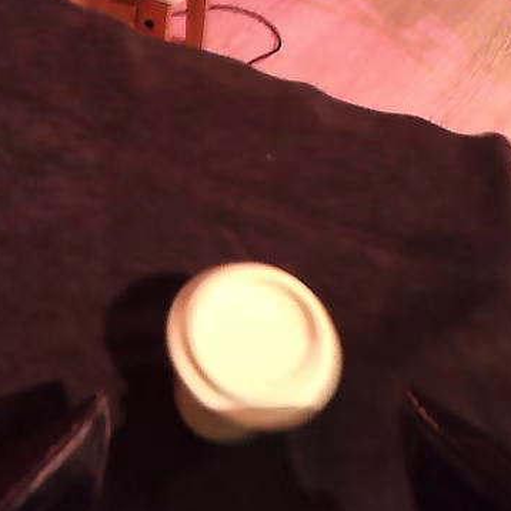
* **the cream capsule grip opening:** 36 millimeters
